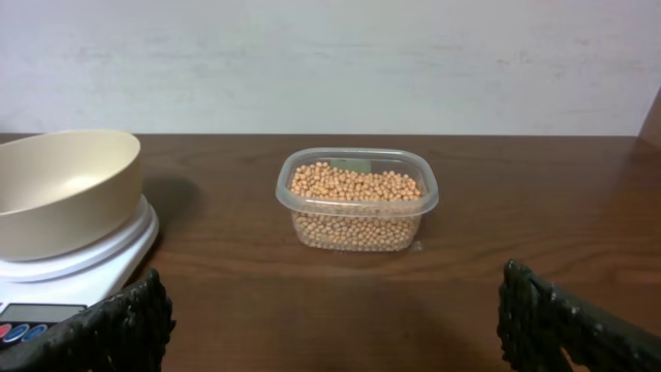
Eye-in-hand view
* **camera-to-scale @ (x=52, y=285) distance:** 29 centimeters
* **the scale horizontal side vs hand:** left
